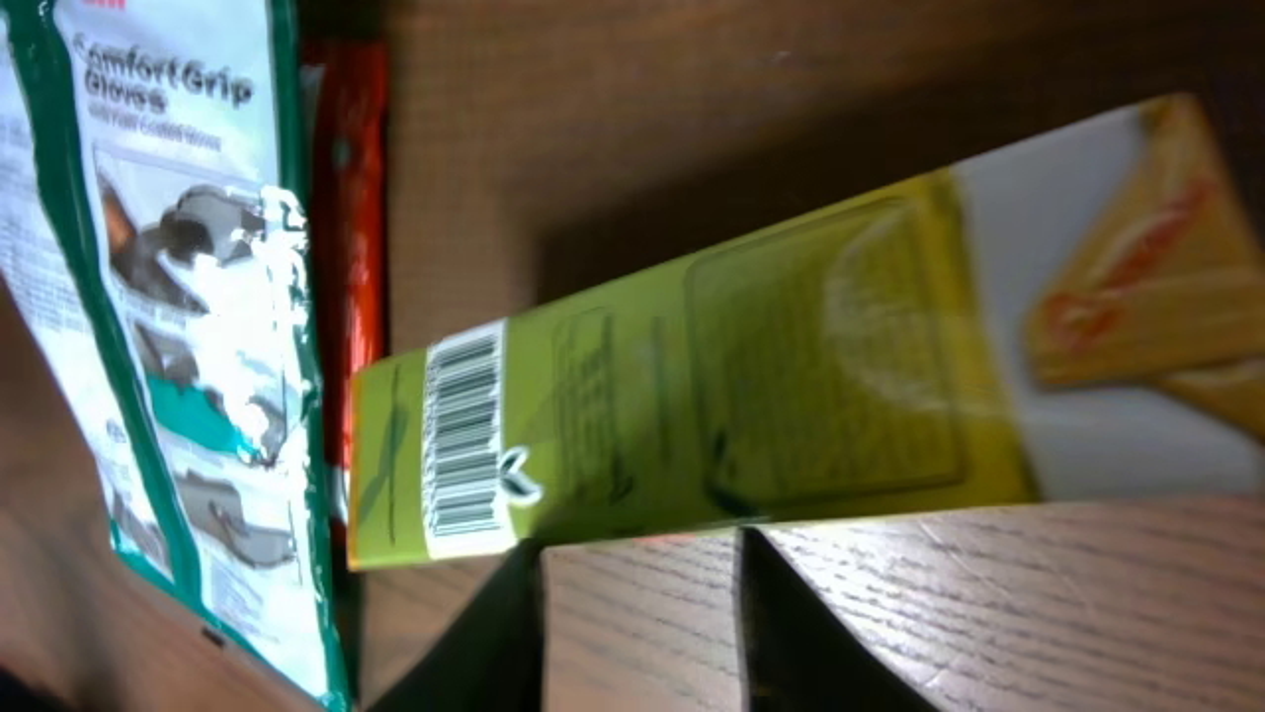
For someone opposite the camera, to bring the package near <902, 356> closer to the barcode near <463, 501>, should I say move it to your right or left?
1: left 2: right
2
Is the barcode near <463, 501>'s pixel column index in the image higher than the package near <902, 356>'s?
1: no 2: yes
1
